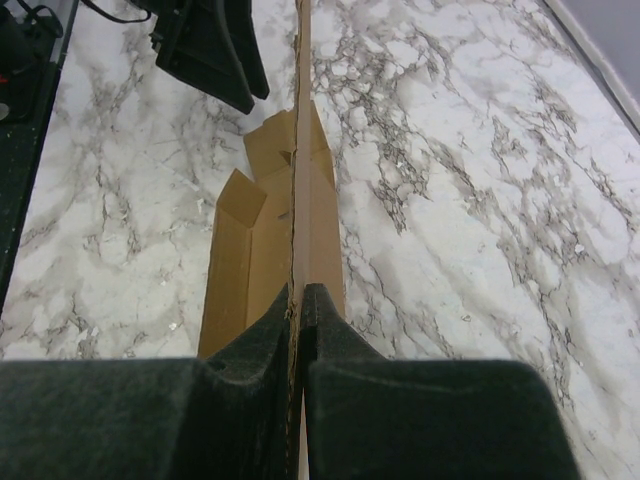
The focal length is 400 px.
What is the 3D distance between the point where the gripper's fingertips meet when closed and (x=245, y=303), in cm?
19.0

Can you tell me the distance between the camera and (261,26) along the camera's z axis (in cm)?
56.0

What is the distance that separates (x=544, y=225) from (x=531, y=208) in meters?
0.023

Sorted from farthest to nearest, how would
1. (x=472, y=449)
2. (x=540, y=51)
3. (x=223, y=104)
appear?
(x=540, y=51) → (x=223, y=104) → (x=472, y=449)

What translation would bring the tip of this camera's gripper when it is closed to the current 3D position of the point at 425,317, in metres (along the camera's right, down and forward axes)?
(0.101, 0.051, 0.210)

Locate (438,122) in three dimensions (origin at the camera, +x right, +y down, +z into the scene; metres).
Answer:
(0.143, -0.146, 0.480)

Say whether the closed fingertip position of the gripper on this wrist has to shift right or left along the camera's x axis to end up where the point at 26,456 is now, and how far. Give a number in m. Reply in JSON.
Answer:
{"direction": "left", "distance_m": 0.016}

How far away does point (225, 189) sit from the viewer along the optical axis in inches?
13.36

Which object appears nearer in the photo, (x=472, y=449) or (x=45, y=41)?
(x=472, y=449)

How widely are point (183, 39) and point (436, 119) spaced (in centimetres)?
30.1

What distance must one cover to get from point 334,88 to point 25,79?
38.3cm

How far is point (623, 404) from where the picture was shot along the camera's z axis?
0.329 metres

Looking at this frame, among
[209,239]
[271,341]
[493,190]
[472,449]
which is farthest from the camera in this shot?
[493,190]

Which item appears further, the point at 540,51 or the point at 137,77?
the point at 540,51

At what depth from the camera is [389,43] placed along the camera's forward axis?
0.551 meters

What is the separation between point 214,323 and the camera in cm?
27.9

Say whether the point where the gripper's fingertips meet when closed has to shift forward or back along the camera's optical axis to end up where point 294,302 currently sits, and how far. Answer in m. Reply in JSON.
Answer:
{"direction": "back", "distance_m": 0.031}

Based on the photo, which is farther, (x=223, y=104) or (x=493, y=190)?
(x=223, y=104)

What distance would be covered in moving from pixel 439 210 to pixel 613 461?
25.7cm

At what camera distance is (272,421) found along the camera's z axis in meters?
0.056

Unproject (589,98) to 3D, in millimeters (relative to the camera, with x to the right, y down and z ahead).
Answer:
(352, -189, 512)

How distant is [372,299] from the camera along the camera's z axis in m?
0.366

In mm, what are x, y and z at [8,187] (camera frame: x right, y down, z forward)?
(-333, -58, 413)

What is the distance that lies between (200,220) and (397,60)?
1.135ft

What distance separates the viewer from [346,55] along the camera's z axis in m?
0.536

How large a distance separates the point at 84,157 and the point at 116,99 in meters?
0.094

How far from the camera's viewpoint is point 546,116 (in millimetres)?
492
